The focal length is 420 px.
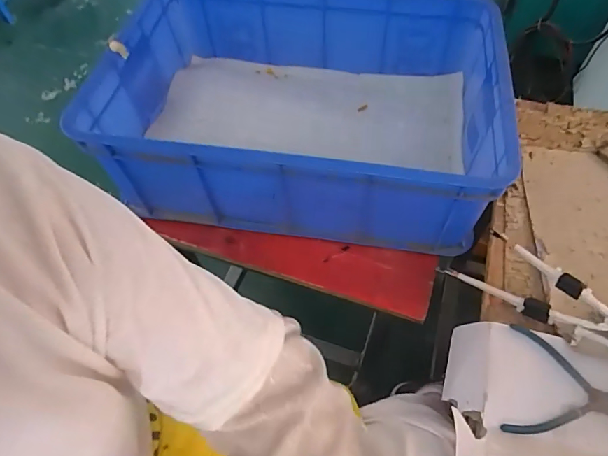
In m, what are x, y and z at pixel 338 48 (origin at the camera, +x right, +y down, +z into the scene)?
(0.070, -0.357, 0.820)

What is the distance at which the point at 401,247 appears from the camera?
66.9cm

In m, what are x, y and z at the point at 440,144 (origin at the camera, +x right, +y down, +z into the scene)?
(0.261, -0.160, 0.782)

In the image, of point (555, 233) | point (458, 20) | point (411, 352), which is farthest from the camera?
point (411, 352)

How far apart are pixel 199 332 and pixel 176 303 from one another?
23mm

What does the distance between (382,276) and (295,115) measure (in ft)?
1.148

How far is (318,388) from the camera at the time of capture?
303 mm

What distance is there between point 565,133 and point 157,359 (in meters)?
0.767

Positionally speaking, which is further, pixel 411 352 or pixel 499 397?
pixel 411 352

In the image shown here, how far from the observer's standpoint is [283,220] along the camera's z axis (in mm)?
682

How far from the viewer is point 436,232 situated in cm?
62.2

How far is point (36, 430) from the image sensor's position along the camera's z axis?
0.203m

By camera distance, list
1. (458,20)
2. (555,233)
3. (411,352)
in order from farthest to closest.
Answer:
(411,352) → (458,20) → (555,233)

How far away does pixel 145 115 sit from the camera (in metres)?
0.763

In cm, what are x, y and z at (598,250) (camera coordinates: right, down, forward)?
(44.6, 3.4, 61.1)

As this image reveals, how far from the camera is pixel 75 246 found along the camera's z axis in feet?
0.673

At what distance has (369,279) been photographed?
65.6cm

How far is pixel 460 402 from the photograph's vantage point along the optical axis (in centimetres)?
49.8

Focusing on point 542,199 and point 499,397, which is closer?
point 499,397

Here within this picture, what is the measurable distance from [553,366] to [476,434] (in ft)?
0.435

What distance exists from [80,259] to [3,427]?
76 millimetres

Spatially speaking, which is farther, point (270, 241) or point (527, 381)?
point (270, 241)

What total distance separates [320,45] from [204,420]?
0.732m
